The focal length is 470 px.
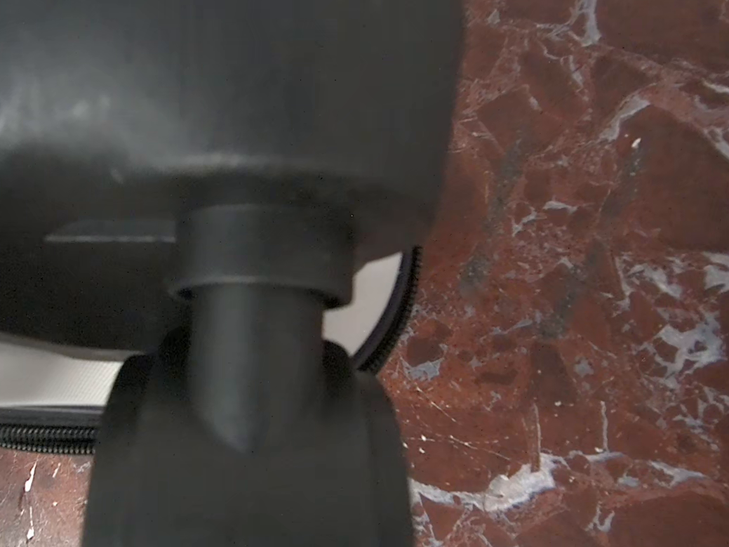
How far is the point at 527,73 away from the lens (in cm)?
28.9

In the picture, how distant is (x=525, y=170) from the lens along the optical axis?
0.278 m

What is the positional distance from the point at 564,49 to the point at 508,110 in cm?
4.4

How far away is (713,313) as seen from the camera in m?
0.273

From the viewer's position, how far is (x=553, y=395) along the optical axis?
0.845 ft

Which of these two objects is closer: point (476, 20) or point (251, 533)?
point (251, 533)

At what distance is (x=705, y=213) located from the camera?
283mm

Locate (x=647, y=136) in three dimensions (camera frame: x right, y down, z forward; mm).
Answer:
(135, -65, 288)

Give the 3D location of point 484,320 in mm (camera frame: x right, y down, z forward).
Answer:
(55, 22, 261)

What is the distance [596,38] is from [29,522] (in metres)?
0.385

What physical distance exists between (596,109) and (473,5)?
8.5cm

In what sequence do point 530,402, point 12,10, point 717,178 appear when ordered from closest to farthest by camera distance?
point 12,10 → point 530,402 → point 717,178

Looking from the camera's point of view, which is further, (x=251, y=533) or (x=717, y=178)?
(x=717, y=178)

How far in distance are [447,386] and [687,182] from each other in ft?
0.495

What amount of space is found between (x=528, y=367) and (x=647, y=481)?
0.063 meters

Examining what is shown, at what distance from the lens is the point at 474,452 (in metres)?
0.248

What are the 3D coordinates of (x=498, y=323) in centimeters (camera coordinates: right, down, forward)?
(6.1, 2.3, 26.1)

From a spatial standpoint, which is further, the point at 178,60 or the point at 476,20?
the point at 476,20

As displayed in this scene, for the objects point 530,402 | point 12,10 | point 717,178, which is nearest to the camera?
point 12,10

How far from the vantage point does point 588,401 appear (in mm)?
259

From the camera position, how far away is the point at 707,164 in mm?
288

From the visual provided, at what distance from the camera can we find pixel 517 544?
24.3cm

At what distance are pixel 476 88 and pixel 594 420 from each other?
166mm
